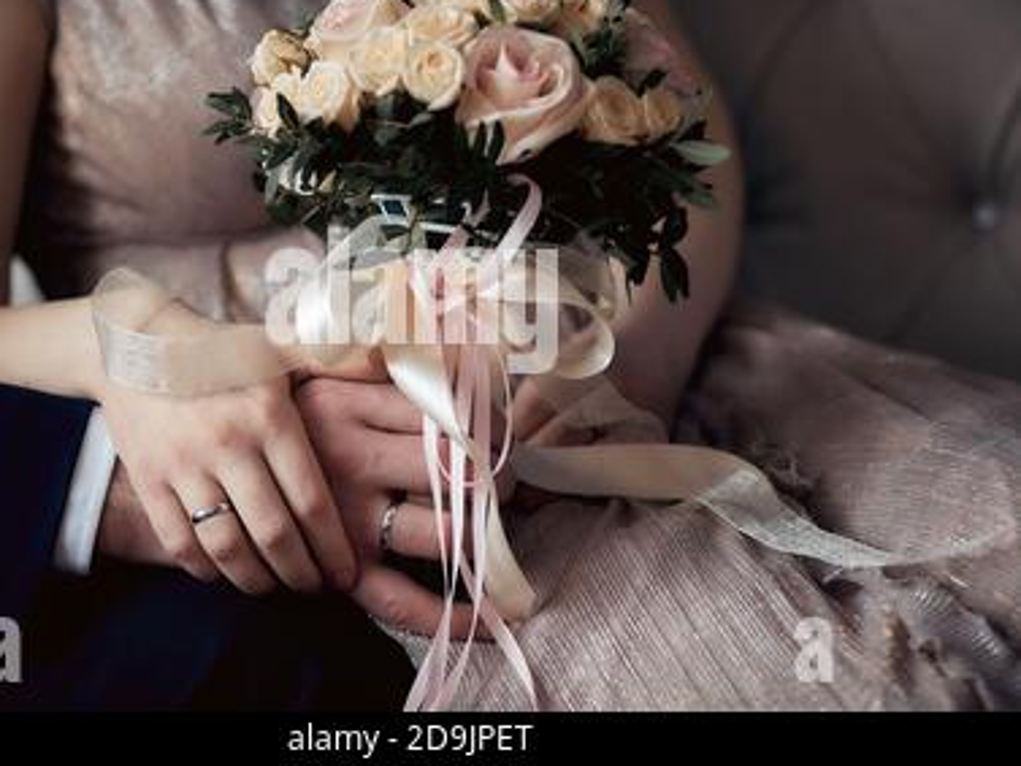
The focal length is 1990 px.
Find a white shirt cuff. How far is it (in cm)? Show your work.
Position in the image: (85, 499)
Endpoints: (71, 572), (101, 412)
Size in the image = √((101 - 71)² + (572 - 412)²) = 163 px
Physical size ≈ 8.5 cm
Depth = focal length × physical size / size in the image = 1990 × 8.5 / 163 = 103.8 cm
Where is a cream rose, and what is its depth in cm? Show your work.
Position in the image: (524, 90)
Endpoints: (475, 41), (567, 133)
Size in the image = √((567 - 475)² + (133 - 41)²) = 130 px
Physical size ≈ 6.0 cm
Depth = focal length × physical size / size in the image = 1990 × 6.0 / 130 = 91.8 cm
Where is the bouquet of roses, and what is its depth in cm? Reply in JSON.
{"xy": [478, 179], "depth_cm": 92.7}
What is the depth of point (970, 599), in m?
1.010
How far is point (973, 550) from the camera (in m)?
1.020
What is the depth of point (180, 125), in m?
1.195
